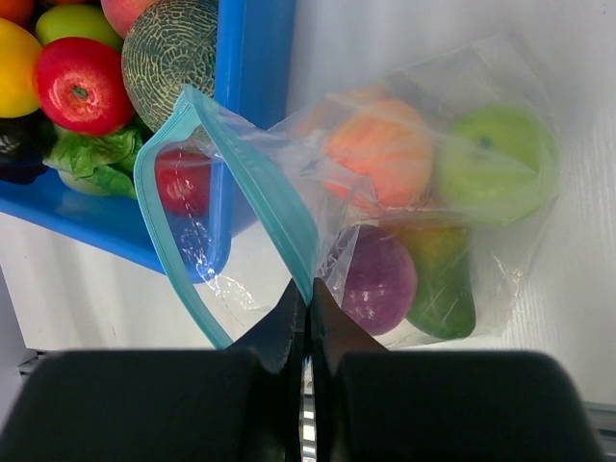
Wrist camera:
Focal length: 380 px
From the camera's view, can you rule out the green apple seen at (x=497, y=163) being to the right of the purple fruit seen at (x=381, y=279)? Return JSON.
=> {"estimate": "no"}
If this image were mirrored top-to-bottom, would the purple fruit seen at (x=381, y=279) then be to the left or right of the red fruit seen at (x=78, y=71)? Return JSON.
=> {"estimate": "right"}
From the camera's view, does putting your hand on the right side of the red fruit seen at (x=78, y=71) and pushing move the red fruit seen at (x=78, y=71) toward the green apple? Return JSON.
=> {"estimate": "no"}
